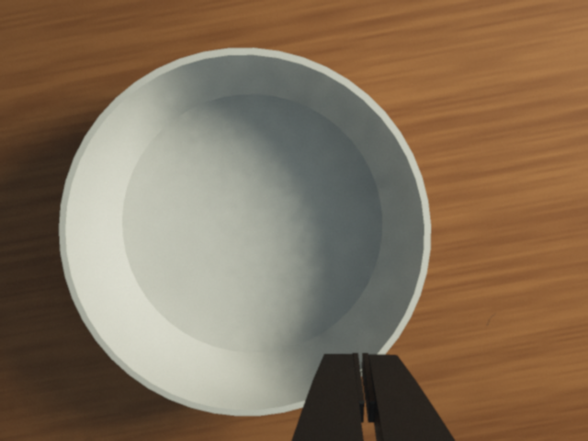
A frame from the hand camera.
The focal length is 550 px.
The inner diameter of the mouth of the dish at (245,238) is 127 millimeters.
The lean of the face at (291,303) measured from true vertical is 90°.
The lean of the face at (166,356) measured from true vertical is 17°.
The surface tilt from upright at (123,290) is 26°.
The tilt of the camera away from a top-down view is 6°.
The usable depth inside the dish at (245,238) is 34 millimeters.
